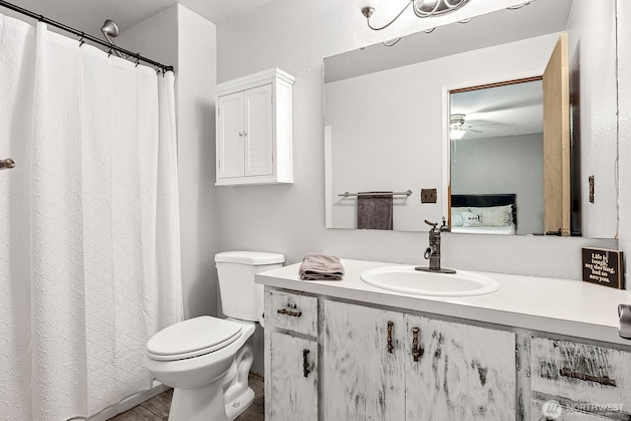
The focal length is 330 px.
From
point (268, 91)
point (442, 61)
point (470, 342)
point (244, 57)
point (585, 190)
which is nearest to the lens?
point (470, 342)

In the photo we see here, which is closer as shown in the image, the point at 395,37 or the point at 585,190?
the point at 585,190

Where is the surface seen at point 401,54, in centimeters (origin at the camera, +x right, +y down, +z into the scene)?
(44, -81, 172)

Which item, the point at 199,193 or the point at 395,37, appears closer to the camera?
the point at 395,37

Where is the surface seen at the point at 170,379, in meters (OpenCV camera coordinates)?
(-0.64, 0.75, 1.47)

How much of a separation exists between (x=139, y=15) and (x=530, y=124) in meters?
2.57

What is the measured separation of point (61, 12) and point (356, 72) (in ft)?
7.04

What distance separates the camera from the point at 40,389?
155 cm

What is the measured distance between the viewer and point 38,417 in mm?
1549

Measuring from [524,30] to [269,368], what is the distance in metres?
1.84

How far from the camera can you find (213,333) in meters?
1.68

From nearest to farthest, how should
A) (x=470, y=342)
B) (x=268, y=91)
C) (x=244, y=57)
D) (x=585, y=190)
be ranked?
(x=470, y=342)
(x=585, y=190)
(x=268, y=91)
(x=244, y=57)

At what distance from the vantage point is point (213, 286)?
2.46 metres

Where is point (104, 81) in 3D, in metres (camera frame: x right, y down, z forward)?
(-1.17, -0.71, 1.84)

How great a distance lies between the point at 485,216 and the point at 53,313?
81.8 inches

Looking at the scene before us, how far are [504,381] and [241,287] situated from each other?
1444mm

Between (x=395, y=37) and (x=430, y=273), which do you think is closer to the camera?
(x=430, y=273)

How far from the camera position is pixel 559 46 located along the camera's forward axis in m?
1.35

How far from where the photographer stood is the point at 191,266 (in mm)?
2308

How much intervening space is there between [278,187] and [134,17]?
64.7 inches

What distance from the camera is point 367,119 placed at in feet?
5.98

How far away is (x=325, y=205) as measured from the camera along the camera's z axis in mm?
1988

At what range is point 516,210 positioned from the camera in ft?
4.76
